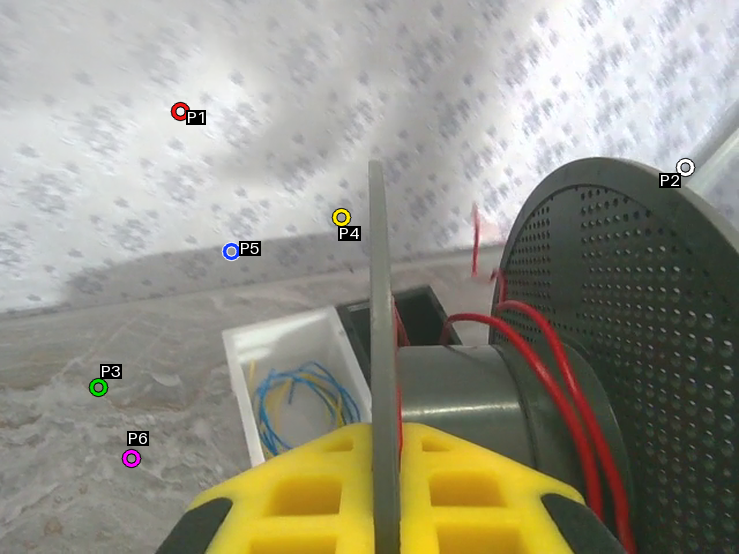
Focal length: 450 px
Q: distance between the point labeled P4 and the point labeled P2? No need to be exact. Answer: About 59 centimeters apart.
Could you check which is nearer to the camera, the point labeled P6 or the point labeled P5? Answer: The point labeled P6, by the look of it.
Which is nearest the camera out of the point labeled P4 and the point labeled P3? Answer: The point labeled P3, it seems.
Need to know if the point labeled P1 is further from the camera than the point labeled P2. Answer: no
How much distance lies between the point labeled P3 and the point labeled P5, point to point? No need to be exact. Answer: It comes to 20 centimeters.
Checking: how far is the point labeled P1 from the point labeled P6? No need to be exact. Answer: It's about 33 centimeters.
